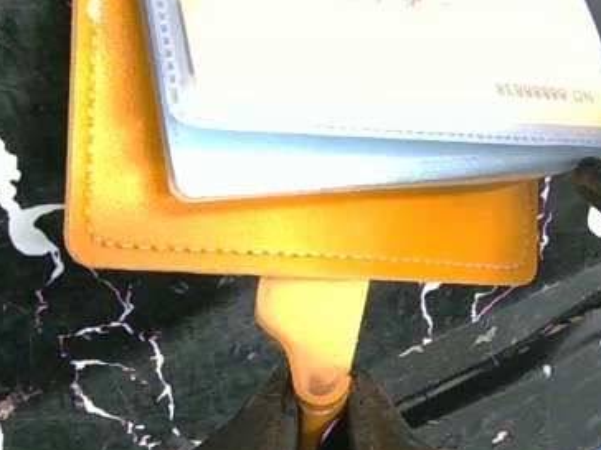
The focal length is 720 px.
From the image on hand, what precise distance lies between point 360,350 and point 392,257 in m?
0.07

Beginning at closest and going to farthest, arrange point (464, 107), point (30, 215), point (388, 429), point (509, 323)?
point (388, 429), point (464, 107), point (30, 215), point (509, 323)

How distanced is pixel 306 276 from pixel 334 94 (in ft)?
0.11

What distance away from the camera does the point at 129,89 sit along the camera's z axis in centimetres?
12.0

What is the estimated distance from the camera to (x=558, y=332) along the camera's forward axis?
24.7cm

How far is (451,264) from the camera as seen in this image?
143 mm

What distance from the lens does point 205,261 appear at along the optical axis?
12.3 cm

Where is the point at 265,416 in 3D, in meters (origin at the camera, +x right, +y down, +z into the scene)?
(-0.005, 0.030, 0.110)

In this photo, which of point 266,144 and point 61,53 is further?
point 61,53

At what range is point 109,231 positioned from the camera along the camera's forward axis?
0.12 meters

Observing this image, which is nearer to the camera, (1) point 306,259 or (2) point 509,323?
(1) point 306,259

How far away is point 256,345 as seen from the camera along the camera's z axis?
0.19 meters

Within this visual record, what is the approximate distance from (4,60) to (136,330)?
0.07m

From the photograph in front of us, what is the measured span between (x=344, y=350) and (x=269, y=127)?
47 millimetres

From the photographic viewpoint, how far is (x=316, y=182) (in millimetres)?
120

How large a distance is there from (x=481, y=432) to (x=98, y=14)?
0.20 meters

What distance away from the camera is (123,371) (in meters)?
0.17

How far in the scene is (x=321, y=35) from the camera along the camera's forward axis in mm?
116

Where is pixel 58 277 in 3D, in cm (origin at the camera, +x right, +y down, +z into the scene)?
(-5.2, 1.2, 15.6)

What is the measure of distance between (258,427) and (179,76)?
0.169ft

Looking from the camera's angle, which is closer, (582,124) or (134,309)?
(582,124)

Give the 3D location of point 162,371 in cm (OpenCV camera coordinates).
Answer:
(-3.4, 3.7, 17.7)

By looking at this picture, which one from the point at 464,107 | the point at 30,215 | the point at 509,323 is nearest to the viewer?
the point at 464,107
